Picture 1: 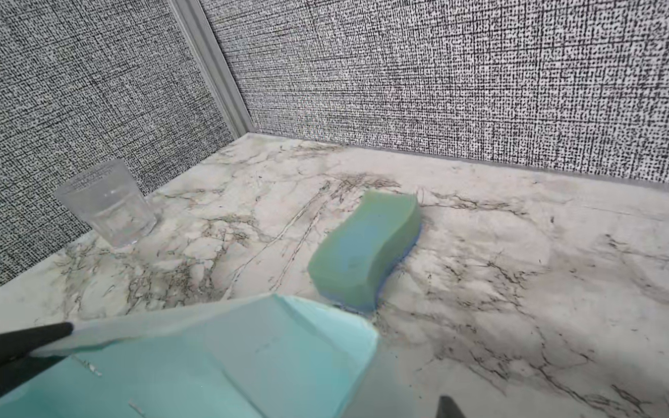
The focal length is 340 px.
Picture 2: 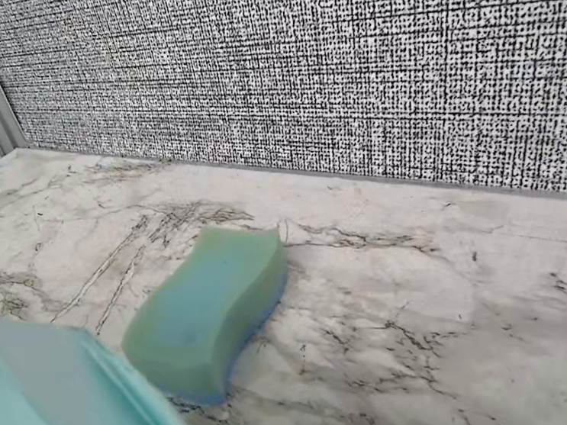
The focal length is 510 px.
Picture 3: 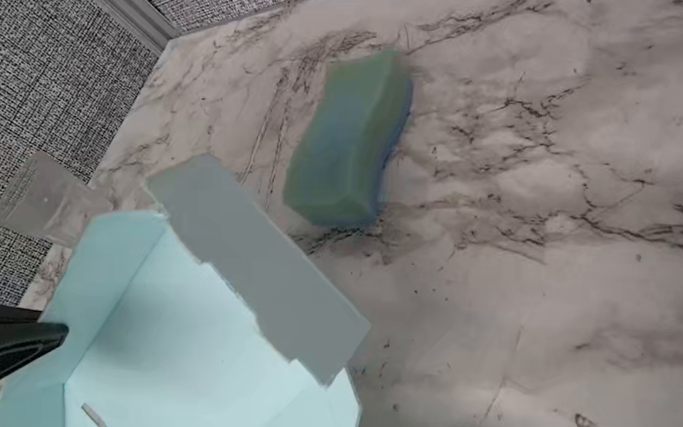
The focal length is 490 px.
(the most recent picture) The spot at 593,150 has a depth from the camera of 24 cm.
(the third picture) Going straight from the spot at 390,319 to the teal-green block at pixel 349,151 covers 10 cm.
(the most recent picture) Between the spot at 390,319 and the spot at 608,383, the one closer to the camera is the spot at 608,383.
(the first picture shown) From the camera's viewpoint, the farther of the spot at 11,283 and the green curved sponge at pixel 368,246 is the spot at 11,283.
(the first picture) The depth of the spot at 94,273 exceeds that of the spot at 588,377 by 28 cm.
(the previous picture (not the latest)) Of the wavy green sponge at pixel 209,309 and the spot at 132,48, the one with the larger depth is the spot at 132,48.
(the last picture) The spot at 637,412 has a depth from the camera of 18 cm.
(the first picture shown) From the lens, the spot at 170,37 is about 67 cm away.
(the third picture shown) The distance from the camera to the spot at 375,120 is 31 cm.
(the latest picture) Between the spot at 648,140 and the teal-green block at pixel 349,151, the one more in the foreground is the spot at 648,140.
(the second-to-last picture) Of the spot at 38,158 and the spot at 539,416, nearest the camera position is the spot at 539,416.
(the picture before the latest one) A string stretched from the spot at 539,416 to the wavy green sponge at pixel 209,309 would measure 16 cm.
